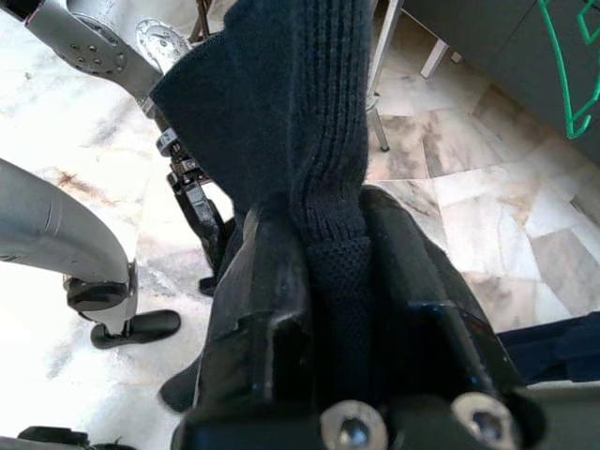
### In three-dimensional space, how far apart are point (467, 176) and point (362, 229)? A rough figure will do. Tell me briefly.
approx 130 cm

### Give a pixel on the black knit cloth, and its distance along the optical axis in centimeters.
(313, 132), 7 cm

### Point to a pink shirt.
I don't see a pink shirt.

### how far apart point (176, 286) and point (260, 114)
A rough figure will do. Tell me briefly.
Roughly 86 cm in a straight line.

